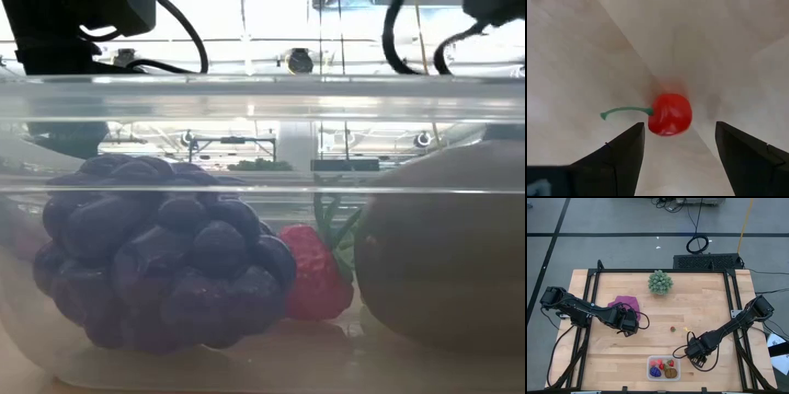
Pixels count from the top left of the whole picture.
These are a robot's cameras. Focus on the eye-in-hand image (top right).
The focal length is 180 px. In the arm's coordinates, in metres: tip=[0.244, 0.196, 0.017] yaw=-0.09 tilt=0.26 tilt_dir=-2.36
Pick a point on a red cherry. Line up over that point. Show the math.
Red cherry: at (670, 113)
Where the gripper would land: (680, 129)
Offset right in the picture ≈ -0.008 m
Offset up in the picture ≈ 0.010 m
Picture right, in the arm's axes = (cos(yaw), sin(yaw)) = (cos(-0.09), sin(-0.09)) = (0.996, -0.090)
Picture up, in the arm's axes = (-sin(yaw), cos(yaw)) = (0.090, 0.996)
Move = offset right × picture right + offset up × picture up = -0.008 × (0.996, -0.090) + 0.010 × (0.090, 0.996) = (-0.007, 0.011) m
New position = tip + move = (0.244, 0.196) + (-0.007, 0.011) = (0.237, 0.207) m
Length of the move = √((-0.007)² + 0.011²) = 0.013 m
Already lined up (within 0.02 m)? 0.013 < 0.02, so yes
